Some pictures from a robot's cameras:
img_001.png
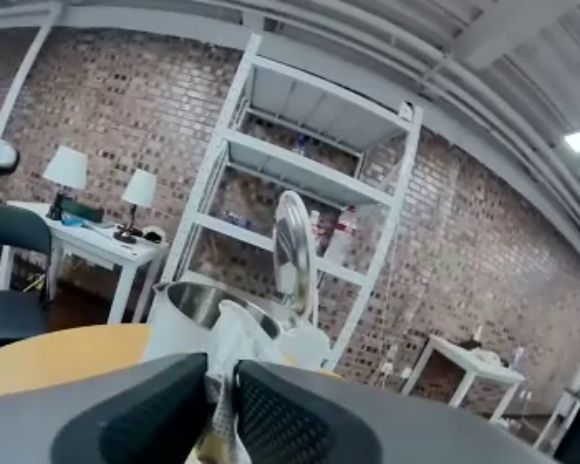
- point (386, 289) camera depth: 1.94 m
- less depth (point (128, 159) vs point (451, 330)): point (128, 159)
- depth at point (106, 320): 1.46 m
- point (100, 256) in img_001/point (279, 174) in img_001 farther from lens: point (279, 174) in img_001
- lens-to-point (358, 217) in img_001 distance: 1.88 m
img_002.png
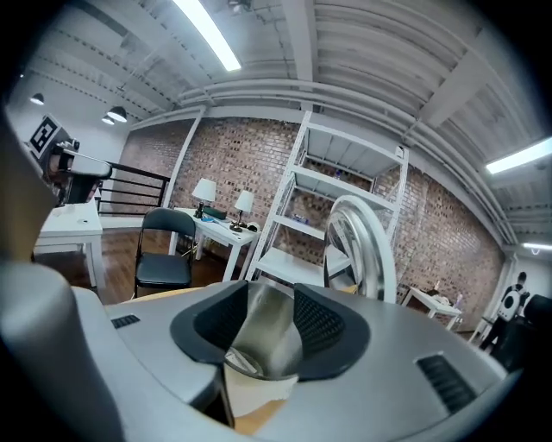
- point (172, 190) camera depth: 2.01 m
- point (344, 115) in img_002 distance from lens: 1.39 m
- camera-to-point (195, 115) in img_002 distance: 2.02 m
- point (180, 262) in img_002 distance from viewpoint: 0.92 m
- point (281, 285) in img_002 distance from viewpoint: 1.54 m
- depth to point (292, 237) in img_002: 1.59 m
